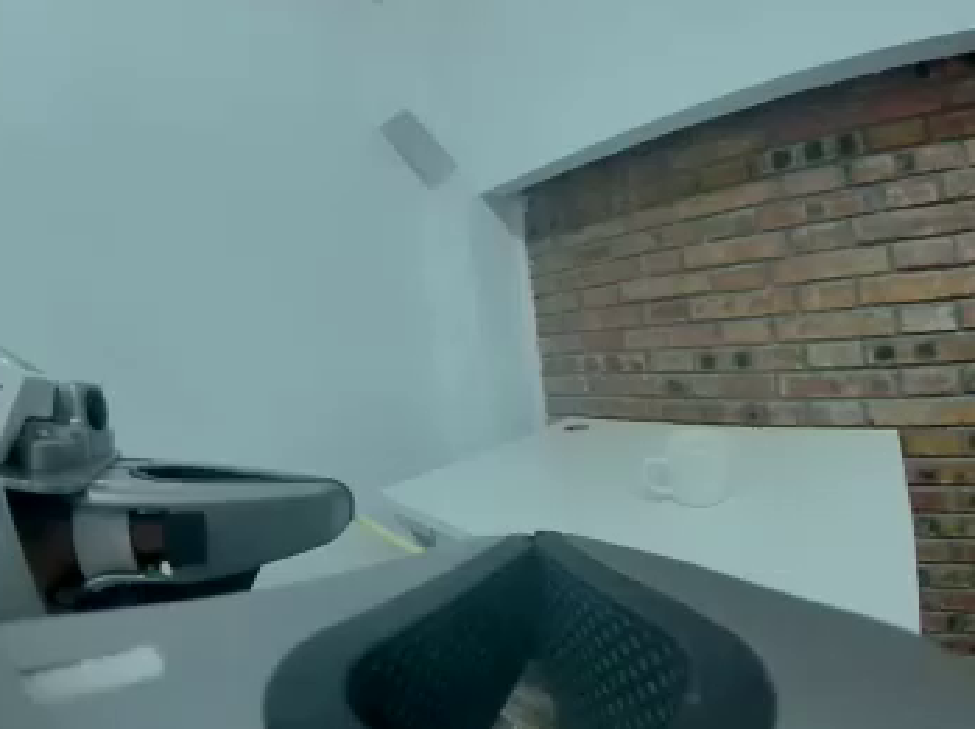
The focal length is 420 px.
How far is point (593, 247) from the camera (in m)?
1.11
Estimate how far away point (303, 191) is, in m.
0.94
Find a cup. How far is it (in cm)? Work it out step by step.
Location: (691, 473)
Edges: (643, 469), (727, 469)
Apparent span = 727 − 643 = 84 px
Actual span ≈ 11.9 cm
Distance from the camera = focal length × actual span ÷ apparent span = 420 × 11.9 ÷ 84 = 59.5 cm
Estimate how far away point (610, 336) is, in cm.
109.6
